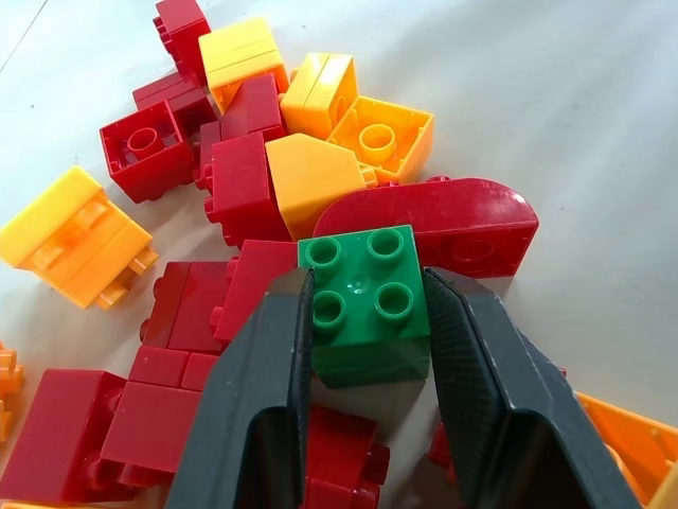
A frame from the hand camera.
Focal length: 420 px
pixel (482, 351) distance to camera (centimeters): 6.5
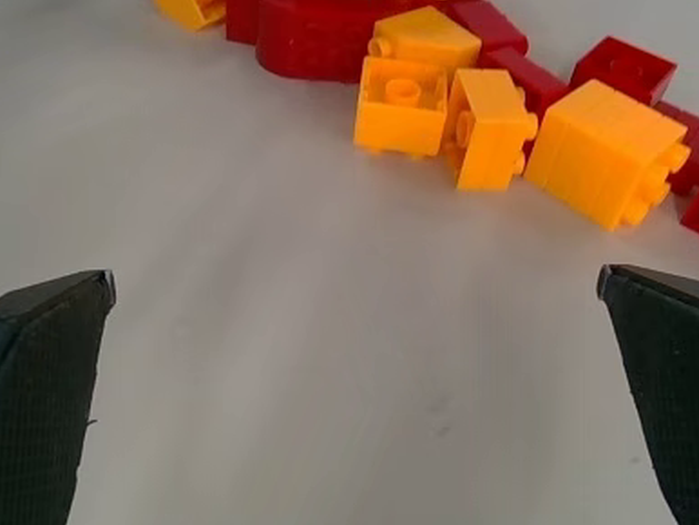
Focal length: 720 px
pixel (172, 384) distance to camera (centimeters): 18.6
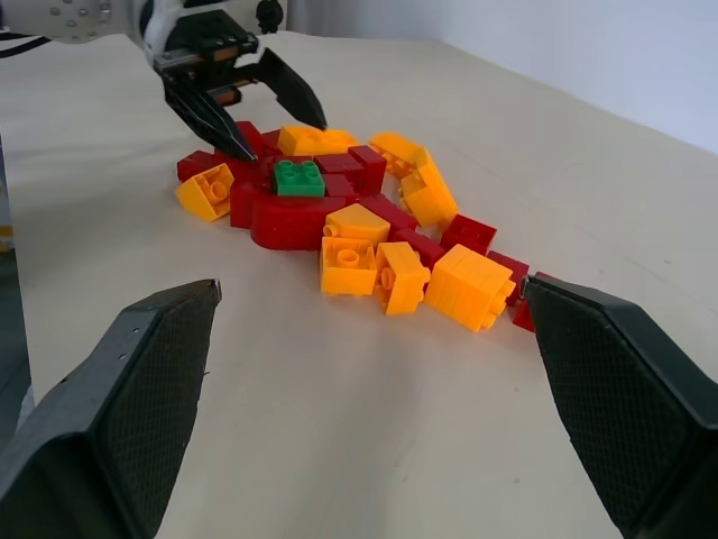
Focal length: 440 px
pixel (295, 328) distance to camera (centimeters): 23.4
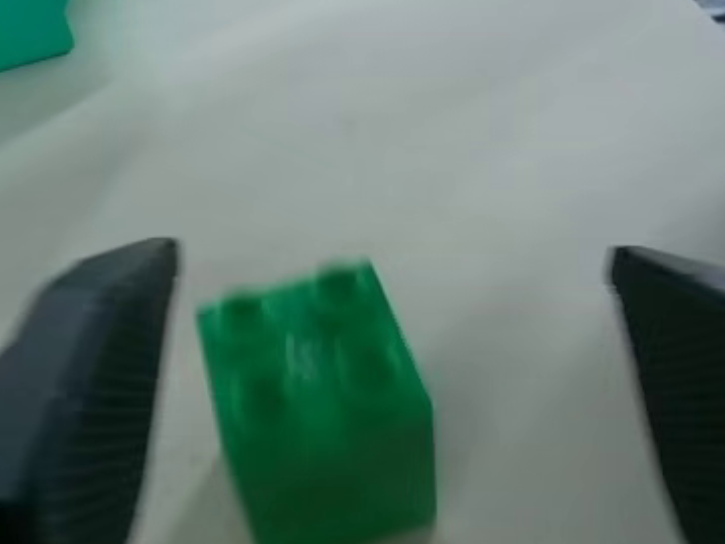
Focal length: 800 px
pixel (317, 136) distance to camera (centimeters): 23.0
